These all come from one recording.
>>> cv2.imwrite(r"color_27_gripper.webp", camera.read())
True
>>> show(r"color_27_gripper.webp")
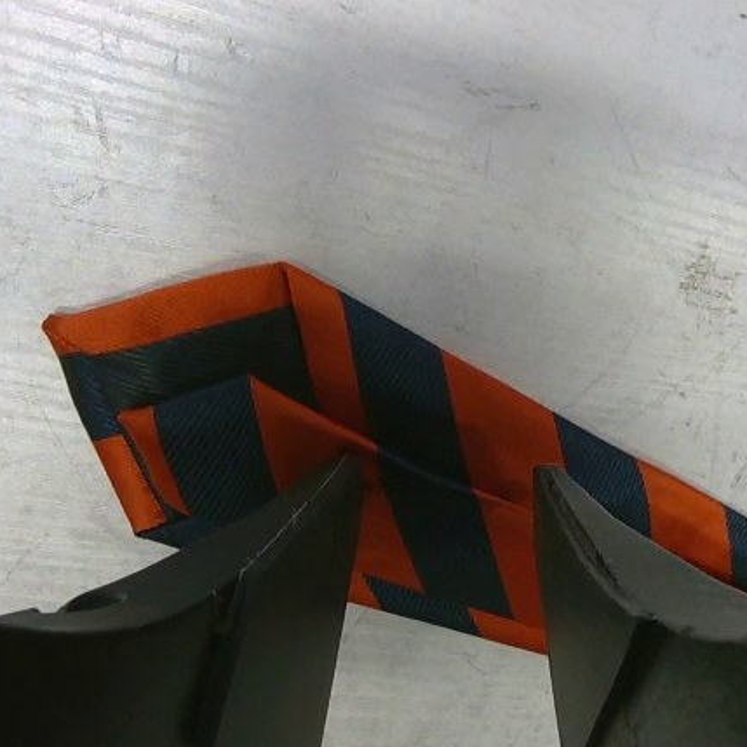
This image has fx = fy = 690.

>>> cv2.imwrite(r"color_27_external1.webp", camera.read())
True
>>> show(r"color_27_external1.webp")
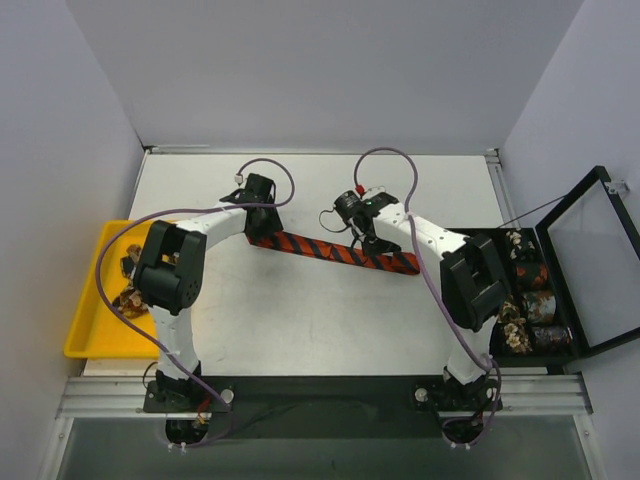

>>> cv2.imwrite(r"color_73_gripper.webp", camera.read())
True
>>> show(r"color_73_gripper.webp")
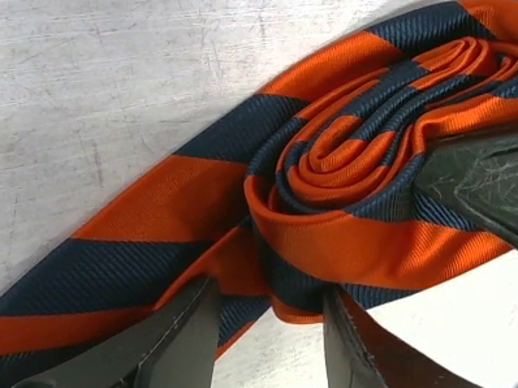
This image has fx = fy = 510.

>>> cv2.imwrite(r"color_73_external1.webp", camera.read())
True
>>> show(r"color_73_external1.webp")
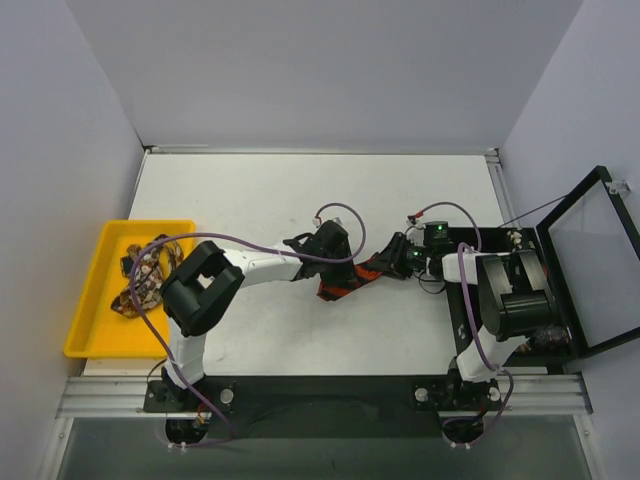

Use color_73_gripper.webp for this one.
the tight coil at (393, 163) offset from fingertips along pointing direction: 1.5 cm
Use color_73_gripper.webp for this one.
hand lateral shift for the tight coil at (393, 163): 3.2 cm to the right
